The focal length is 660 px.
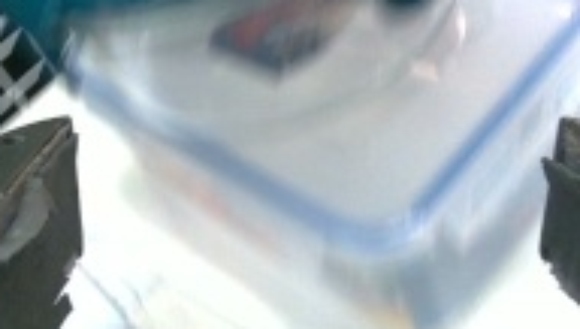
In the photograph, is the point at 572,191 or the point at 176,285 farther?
the point at 176,285

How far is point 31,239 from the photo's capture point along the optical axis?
0.080m

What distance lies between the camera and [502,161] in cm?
19.2

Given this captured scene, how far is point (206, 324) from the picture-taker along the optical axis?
1.581 ft

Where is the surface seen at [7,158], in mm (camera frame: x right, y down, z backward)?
(-38, -1, -85)

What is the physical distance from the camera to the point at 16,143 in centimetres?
9.0

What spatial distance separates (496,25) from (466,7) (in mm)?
15

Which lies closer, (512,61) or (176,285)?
(512,61)

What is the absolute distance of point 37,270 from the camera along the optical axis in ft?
0.270

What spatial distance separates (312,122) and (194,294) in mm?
323

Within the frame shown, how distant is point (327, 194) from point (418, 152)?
0.094 ft

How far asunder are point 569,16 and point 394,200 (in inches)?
3.36

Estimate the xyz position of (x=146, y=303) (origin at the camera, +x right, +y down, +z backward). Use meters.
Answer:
(-0.112, 0.108, -0.514)

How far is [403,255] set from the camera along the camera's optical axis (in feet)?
0.586

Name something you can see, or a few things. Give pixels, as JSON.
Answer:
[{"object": "container", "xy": [282, 31]}]

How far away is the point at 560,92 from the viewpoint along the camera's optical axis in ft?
0.674

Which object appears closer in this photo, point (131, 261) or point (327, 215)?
point (327, 215)

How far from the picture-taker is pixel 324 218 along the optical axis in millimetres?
188
